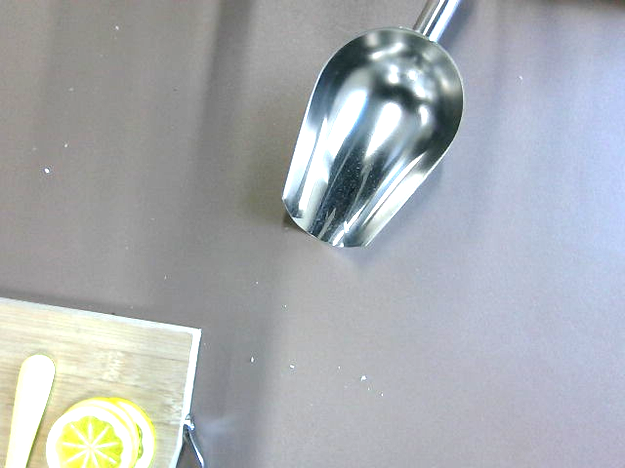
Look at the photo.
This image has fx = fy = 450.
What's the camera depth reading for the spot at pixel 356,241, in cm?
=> That's 30.7 cm.
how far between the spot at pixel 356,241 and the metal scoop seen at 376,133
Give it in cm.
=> It's about 7.4 cm.
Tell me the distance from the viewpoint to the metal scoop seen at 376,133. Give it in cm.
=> It's 30.4 cm away.
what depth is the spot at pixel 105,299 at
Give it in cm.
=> Its depth is about 33.0 cm.
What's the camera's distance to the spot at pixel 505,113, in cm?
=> That's 32.7 cm.
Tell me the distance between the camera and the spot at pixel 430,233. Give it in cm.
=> Estimated at 32.6 cm.
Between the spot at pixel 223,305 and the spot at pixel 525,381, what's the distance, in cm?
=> My estimate is 22.1 cm.
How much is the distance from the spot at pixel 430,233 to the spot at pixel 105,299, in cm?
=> Somewhere around 24.0 cm.
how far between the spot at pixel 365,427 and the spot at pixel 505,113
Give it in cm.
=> Somewhere around 24.8 cm.
